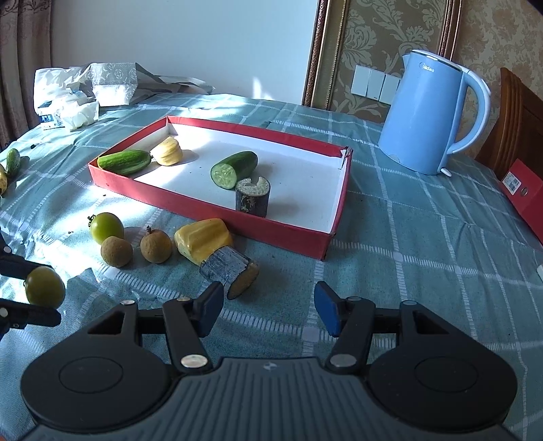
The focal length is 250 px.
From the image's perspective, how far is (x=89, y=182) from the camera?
11.48 inches

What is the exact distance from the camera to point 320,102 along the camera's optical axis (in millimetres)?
662

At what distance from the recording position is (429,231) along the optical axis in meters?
0.287

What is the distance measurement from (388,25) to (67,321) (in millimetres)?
859

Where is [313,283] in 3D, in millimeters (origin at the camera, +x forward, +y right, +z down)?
(217, 38, 50)

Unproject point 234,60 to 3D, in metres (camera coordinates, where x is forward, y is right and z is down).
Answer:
(0.686, -0.112, -0.533)

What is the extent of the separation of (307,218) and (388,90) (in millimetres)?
575

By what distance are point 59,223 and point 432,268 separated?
437 mm

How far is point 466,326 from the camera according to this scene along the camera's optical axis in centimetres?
18.6

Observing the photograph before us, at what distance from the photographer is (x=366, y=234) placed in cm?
26.9

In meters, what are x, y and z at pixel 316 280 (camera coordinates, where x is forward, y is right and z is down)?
(0.219, 0.041, 0.048)

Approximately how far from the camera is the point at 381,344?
170 millimetres

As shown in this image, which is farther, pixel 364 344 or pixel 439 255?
pixel 439 255

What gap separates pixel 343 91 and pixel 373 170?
0.381 m

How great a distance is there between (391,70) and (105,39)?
105.3 cm

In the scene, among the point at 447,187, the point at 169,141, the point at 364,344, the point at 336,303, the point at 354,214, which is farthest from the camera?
the point at 447,187

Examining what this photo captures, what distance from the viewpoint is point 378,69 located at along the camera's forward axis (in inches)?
22.26

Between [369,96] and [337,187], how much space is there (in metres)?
0.479

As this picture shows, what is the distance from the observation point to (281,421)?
0.037m

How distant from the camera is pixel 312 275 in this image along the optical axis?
0.223 meters

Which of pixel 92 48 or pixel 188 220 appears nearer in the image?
pixel 188 220

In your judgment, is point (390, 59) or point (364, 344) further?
point (390, 59)

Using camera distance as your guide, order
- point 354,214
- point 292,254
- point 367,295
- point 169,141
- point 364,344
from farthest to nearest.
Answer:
1. point 169,141
2. point 354,214
3. point 292,254
4. point 367,295
5. point 364,344
